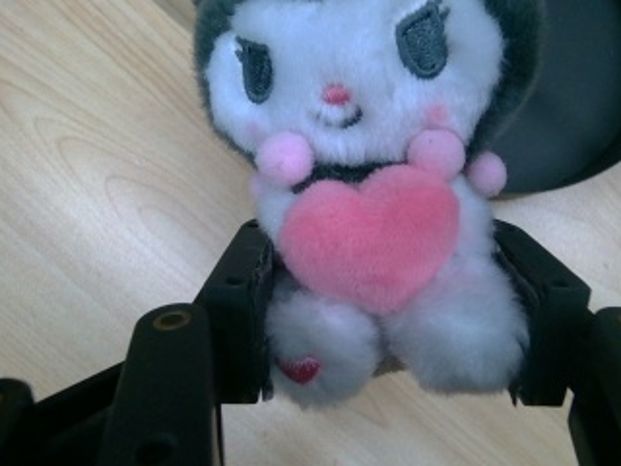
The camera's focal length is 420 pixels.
Quick one: depth of the plush toy at column 373, row 183? [centimeters] Number only.
=> 6.4
distance from the plush toy at column 373, row 183 to the surface at column 509, row 138? [centimeters] Number only.
=> 15.7
Give me the depth of the surface at column 321, row 171. [centimeters] Number only.
=> 6.9
What's the camera's distance to the surface at column 509, row 138? [centimeters] Number only.
=> 19.2
How far is the surface at column 76, row 148 from where the picture was taken? [centimeters] Number only.
=> 20.7
